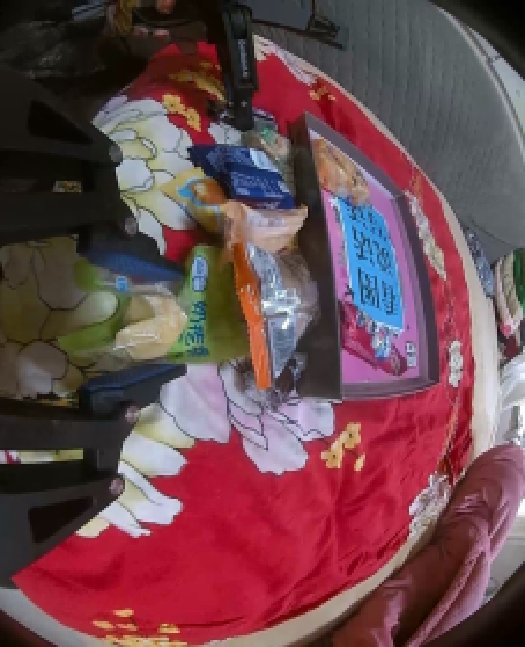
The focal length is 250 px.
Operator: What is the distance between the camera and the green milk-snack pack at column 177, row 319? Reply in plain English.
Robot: I'd estimate 10.5 centimeters.
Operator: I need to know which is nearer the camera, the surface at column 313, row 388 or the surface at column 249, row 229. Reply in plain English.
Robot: The surface at column 249, row 229.
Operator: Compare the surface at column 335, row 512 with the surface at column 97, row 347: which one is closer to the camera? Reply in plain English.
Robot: The surface at column 97, row 347, it seems.
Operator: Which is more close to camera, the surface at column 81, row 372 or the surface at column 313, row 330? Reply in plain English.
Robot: The surface at column 81, row 372 is closer to the camera.
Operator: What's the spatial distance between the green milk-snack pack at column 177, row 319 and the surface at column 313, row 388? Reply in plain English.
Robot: That's roughly 10.1 centimeters.
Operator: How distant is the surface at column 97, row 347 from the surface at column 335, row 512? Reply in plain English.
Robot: Best guess: 24.1 centimeters.
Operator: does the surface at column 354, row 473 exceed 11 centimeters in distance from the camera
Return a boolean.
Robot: true
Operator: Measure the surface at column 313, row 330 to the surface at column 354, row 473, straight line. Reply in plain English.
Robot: 14.1 centimeters or so.
